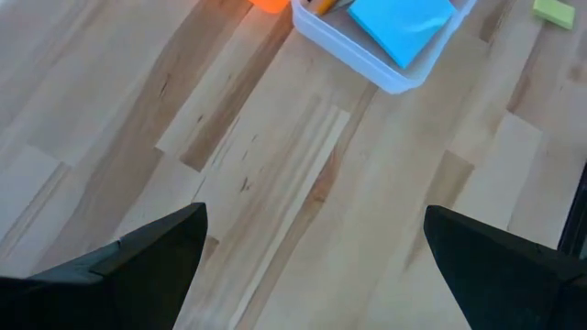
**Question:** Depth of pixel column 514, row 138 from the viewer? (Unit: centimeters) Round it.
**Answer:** 29 centimeters

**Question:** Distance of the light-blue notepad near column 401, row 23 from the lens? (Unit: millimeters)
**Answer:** 273 millimeters

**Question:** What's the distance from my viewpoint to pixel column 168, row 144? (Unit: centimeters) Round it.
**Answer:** 25 centimeters

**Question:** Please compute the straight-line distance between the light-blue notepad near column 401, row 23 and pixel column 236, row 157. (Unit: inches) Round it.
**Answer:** 8 inches

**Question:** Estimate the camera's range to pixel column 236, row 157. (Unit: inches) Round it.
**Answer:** 10 inches

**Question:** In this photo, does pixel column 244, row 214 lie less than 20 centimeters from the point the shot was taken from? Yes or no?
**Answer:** No

